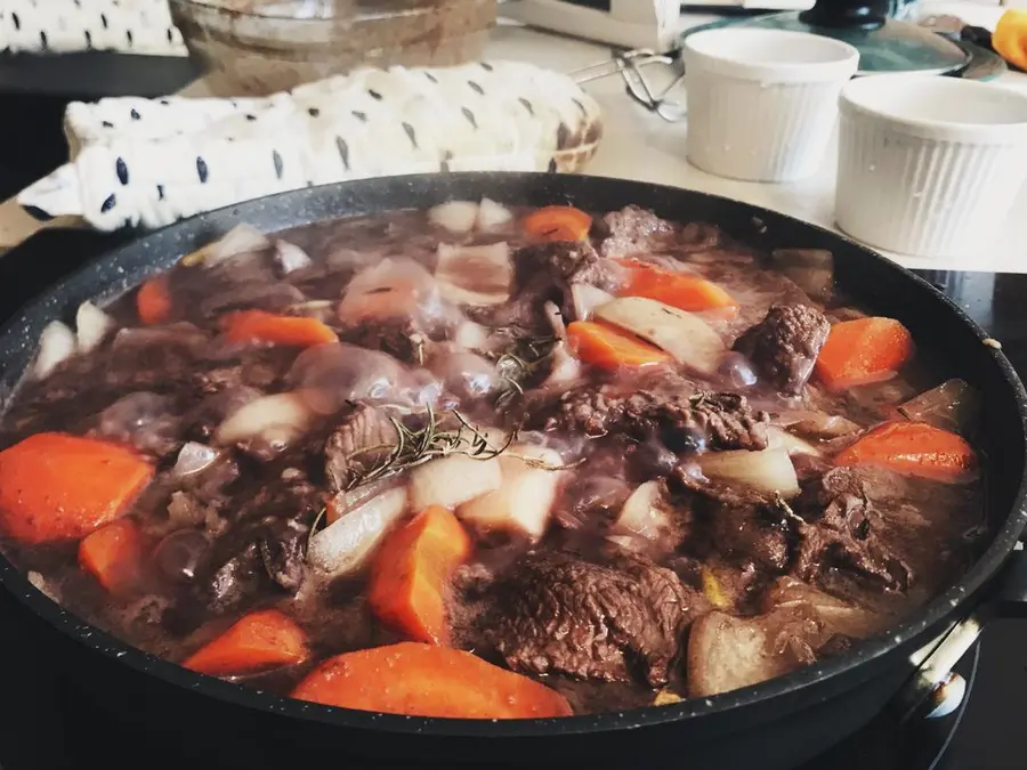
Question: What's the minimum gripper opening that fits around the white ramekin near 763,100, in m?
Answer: 0.087 m or so.

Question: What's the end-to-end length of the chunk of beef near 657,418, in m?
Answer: That's around 0.069 m.

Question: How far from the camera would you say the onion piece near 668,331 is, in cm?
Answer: It's roughly 47.9 cm from the lens.

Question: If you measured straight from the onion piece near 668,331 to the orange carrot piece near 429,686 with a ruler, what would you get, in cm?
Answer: I'd say 17.0 cm.

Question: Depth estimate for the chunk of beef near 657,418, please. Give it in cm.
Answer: 43.3 cm.

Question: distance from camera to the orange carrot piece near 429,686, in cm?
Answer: Depth: 35.4 cm.

